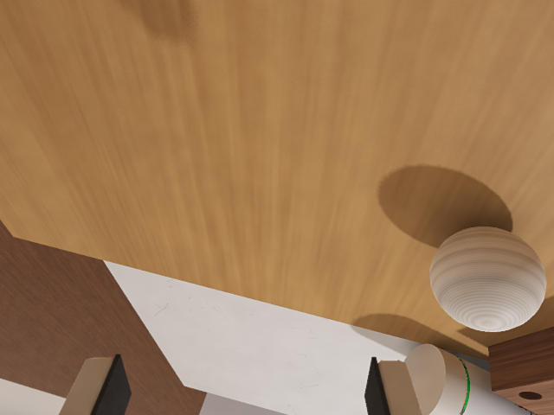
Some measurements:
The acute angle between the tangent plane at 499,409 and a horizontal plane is 74 deg.
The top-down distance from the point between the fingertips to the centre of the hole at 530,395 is 17.4 centimeters.
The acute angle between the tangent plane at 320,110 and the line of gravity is 90 deg.
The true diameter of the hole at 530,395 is 1.1 centimeters.
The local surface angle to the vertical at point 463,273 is 27 deg.
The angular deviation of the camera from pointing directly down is 50 deg.
